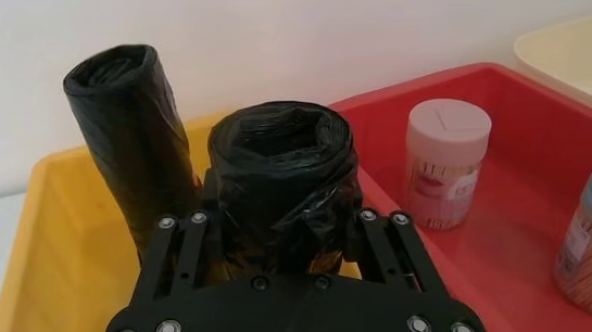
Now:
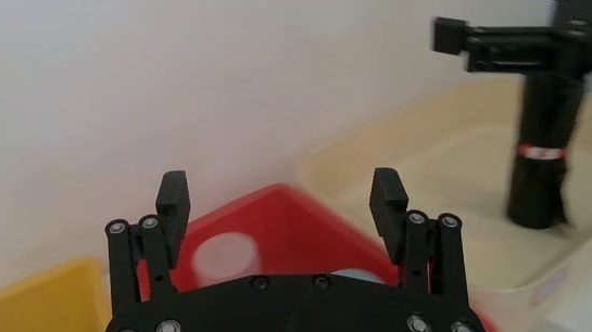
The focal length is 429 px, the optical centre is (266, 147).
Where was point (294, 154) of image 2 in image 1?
[490, 41]
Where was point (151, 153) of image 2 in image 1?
[344, 5]
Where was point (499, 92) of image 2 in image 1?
out of view
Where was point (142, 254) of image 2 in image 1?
on the gripper
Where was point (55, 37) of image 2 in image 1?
out of view
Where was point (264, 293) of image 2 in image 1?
on the gripper
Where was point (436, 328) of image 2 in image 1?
on the gripper
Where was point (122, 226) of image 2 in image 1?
on the gripper
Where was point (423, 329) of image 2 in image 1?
on the gripper
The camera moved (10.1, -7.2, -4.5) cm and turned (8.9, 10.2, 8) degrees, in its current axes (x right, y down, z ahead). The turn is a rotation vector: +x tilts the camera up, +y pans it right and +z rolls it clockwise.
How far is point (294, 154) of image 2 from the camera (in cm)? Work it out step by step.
In image 1: (490, 41)
Lens distortion: small
Corrected for the turn = (490, 41) rotated by (-8.9, -10.2, -8) degrees = (385, 92)
Shift in x = 385 − 294 = 91 px
Pixels from centre = 385 − 266 = 119 px
Depth = (focal length × move right − pixels from centre × move ahead) / shift = (429 × 10.1 − 119 × (-4.5)) / 91 = (4332.9 − (-535.5)) / 91 = 4868.4 / 91 = 53.5 cm
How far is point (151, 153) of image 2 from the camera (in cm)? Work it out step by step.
In image 1: (344, 5)
Lens distortion: small
Corrected for the turn = (344, 5) rotated by (-8.9, -10.2, -8) degrees = (251, 73)
Shift in x = 251 − 151 = 100 px
Pixels from centre = 251 − 266 = -15 px
Depth = (focal length × move right − pixels from centre × move ahead) / shift = (429 × 10.1 − (-15) × (-4.5)) / 100 = (4332.9 − 67.5) / 100 = 4265.4 / 100 = 42.7 cm
